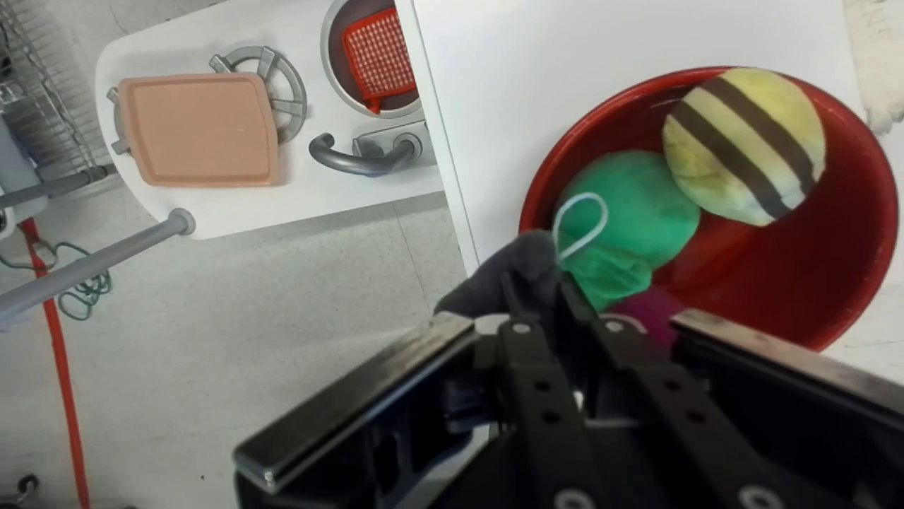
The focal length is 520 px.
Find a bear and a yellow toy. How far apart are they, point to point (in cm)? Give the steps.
Bear: at (490, 280), depth: about 16.6 cm
Yellow toy: at (745, 145), depth: about 17.9 cm
Difference across the image: about 10.0 cm
Depth difference = 17.9 - 16.6 = 1.3 cm
Total distance = sqrt(difference across the image^2 + depth difference^2) = sqrt(10.0^2 + 1.3^2) = 10.1 cm
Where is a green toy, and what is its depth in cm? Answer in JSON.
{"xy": [642, 205], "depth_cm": 23.0}
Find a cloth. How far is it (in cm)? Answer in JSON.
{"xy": [381, 56], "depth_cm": 68.3}
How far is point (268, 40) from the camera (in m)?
0.660
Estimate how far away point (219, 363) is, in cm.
145.4
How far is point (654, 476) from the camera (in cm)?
8.4
